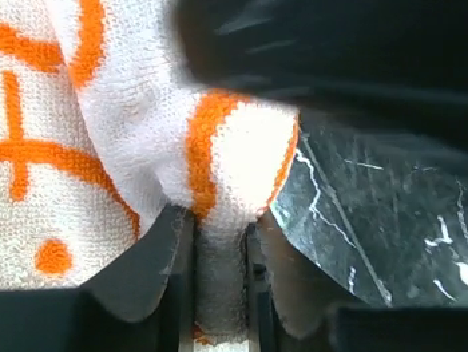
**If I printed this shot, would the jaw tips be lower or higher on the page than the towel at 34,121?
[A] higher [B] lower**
[B]

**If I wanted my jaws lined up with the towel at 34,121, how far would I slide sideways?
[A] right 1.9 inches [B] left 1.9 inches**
[B]

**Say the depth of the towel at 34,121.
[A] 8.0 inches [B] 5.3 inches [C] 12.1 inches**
[B]

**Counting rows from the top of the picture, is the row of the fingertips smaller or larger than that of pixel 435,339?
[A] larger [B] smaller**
[B]

